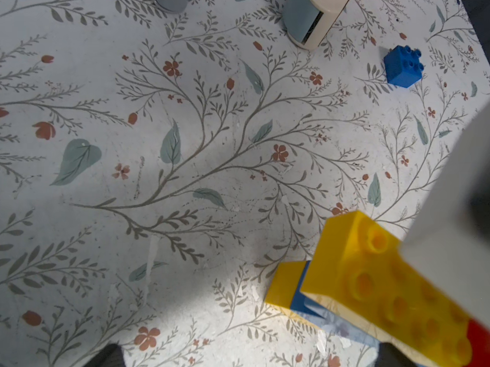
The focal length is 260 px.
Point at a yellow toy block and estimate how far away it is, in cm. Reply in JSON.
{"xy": [360, 280], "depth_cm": 9.1}
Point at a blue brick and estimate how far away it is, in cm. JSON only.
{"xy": [404, 68], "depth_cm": 28.4}
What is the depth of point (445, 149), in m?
0.31
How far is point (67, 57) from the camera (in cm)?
17.7
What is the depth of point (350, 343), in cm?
21.7
